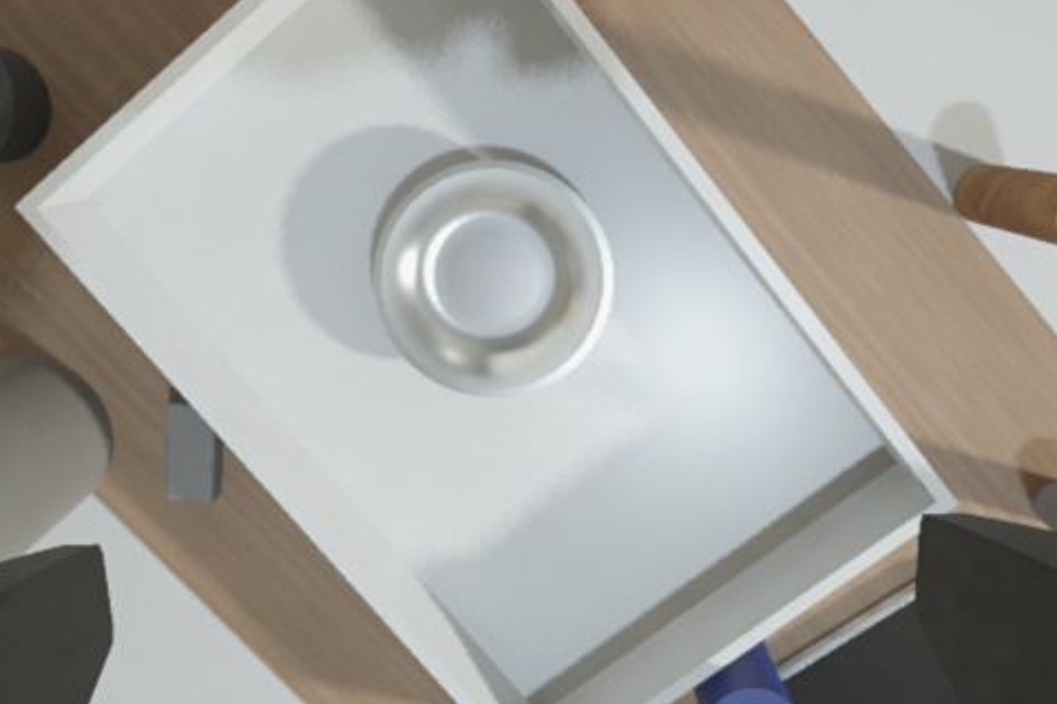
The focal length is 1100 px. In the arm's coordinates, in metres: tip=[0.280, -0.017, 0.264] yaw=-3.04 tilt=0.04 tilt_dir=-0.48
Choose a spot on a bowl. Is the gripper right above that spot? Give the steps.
Bowl: pixel (492, 277)
Where the gripper would land: (524, 270)
Gap right in the picture ≈ -0.012 m
Gap up in the picture ≈ -0.002 m
Picture right, in the arm's axes = (cos(yaw), sin(yaw)) = (cos(-3.04), sin(-3.04)) = (-0.995, -0.101)
Picture up, in the arm's axes = (-sin(yaw), cos(yaw)) = (0.101, -0.995)
Move = gap right · picture right + gap up · picture up = -0.012 · (-0.995, -0.101) + (-0.002) · (0.101, -0.995) = (0.012, 0.003) m
Target = tip + move = (0.280, -0.017) + (0.012, 0.003) = (0.292, -0.014) m
Distance to move = √(0.012² + 0.003²) = 0.012 m
Lined up (within 0.02 m)? 0.012 < 0.02, so yes
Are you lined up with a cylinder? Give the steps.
Cylinder: pixel (1044, 206)
Where the gripper would land: (524, 270)
Gap right in the picture ≈ 0.157 m
Gap up in the picture ≈ 0.023 m
Picture right, in the arm's axes = (cos(yaw), sin(yaw)) = (cos(-3.04), sin(-3.04)) = (-0.995, -0.101)
Picture up, in the arm's axes = (-sin(yaw), cos(yaw)) = (0.101, -0.995)
Move = gap right · picture right + gap up · picture up = 0.157 · (-0.995, -0.101) + 0.023 · (0.101, -0.995) = (-0.154, -0.039) m
Target = tip + move = (0.280, -0.017) + (-0.154, -0.039) = (0.126, -0.056) m
Distance to move = √((-0.154)² + (-0.039)²) = 0.159 m
Lined up (within 0.02 m)? 0.159 ≥ 0.02, so no
